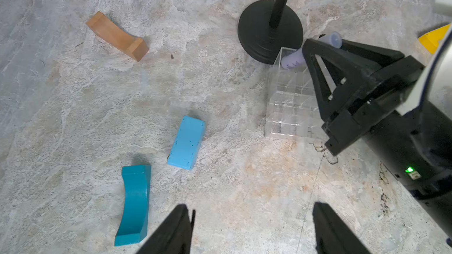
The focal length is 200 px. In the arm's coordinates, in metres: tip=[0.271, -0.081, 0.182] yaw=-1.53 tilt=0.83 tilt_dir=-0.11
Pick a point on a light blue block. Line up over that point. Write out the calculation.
Light blue block: at (186, 142)
Spot straight below the gripper: (230, 191)
Error right in the picture ≈ -0.058 m
Error up in the picture ≈ 0.052 m
Picture right, in the arm's axes = (cos(yaw), sin(yaw)) = (cos(-1.53), sin(-1.53)) = (0.041, -0.999)
Picture up, in the arm's axes = (-sin(yaw), cos(yaw)) = (0.999, 0.041)
Move = error right × picture right + error up × picture up = -0.058 × (0.041, -0.999) + 0.052 × (0.999, 0.041) = (0.050, 0.060) m
New position = tip + move = (0.271, -0.081) + (0.050, 0.060) = (0.321, -0.021) m
Distance to move = √(0.050² + 0.060²) = 0.078 m
Lined up before moving (within 0.02 m)? 0.078 ≥ 0.02, so no
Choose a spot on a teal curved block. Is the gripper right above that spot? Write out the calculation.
Teal curved block: at (134, 206)
Spot straight below the gripper: (230, 191)
Error right in the picture ≈ -0.112 m
Error up in the picture ≈ -0.013 m
Picture right, in the arm's axes = (cos(yaw), sin(yaw)) = (cos(-1.53), sin(-1.53)) = (0.041, -0.999)
Picture up, in the arm's axes = (-sin(yaw), cos(yaw)) = (0.999, 0.041)
Move = error right × picture right + error up × picture up = -0.112 × (0.041, -0.999) + (-0.013) × (0.999, 0.041) = (-0.018, 0.111) m
New position = tip + move = (0.271, -0.081) + (-0.018, 0.111) = (0.253, 0.030) m
Distance to move = √((-0.018)² + 0.111²) = 0.112 m
Lined up (within 0.02 m)? 0.112 ≥ 0.02, so no
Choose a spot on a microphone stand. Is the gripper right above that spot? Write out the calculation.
Microphone stand: at (269, 28)
Spot straight below the gripper: (230, 191)
Error right in the picture ≈ 0.052 m
Error up in the picture ≈ 0.228 m
Picture right, in the arm's axes = (cos(yaw), sin(yaw)) = (cos(-1.53), sin(-1.53)) = (0.041, -0.999)
Picture up, in the arm's axes = (-sin(yaw), cos(yaw)) = (0.999, 0.041)
Move = error right × picture right + error up × picture up = 0.052 × (0.041, -0.999) + 0.228 × (0.999, 0.041) = (0.230, -0.043) m
New position = tip + move = (0.271, -0.081) + (0.230, -0.043) = (0.501, -0.124) m
Distance to move = √(0.230² + (-0.043)²) = 0.234 m
Lined up (within 0.02 m)? 0.234 ≥ 0.02, so no
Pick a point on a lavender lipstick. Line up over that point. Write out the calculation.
Lavender lipstick: at (293, 60)
Spot straight below the gripper: (230, 191)
Error right in the picture ≈ 0.065 m
Error up in the picture ≈ 0.138 m
Picture right, in the arm's axes = (cos(yaw), sin(yaw)) = (cos(-1.53), sin(-1.53)) = (0.041, -0.999)
Picture up, in the arm's axes = (-sin(yaw), cos(yaw)) = (0.999, 0.041)
Move = error right × picture right + error up × picture up = 0.065 × (0.041, -0.999) + 0.138 × (0.999, 0.041) = (0.141, -0.059) m
New position = tip + move = (0.271, -0.081) + (0.141, -0.059) = (0.412, -0.140) m
Distance to move = √(0.141² + (-0.059)²) = 0.153 m
Lined up before moving (within 0.02 m)? 0.153 ≥ 0.02, so no
